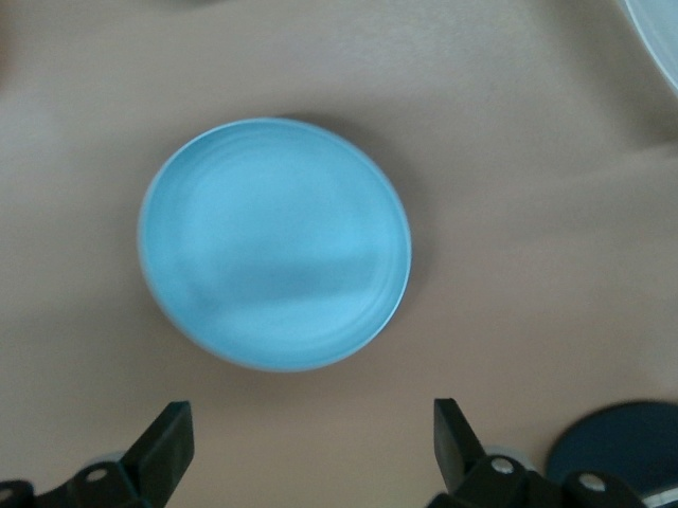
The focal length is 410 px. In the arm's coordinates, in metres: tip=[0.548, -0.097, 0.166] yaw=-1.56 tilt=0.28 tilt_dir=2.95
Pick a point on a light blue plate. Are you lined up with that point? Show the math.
Light blue plate: at (277, 248)
Going straight down, the gripper lands at: (338, 247)
Gap right in the image ≈ -0.049 m
Gap up in the image ≈ -0.001 m
Image right, in the arm's axes = (cos(yaw), sin(yaw)) = (cos(-1.56), sin(-1.56)) = (0.011, -1.000)
Image up, in the arm's axes = (-sin(yaw), cos(yaw)) = (1.000, 0.011)
Move = gap right * image right + gap up * image up = -0.049 * (0.011, -1.000) + (-0.001) * (1.000, 0.011) = (-0.002, 0.049) m
New position = tip + move = (0.548, -0.097) + (-0.002, 0.049) = (0.546, -0.048) m
Distance to move = sqrt((-0.002)^2 + 0.049^2) = 0.049 m
Lined up (within 0.02 m)? 0.049 >= 0.02, so no
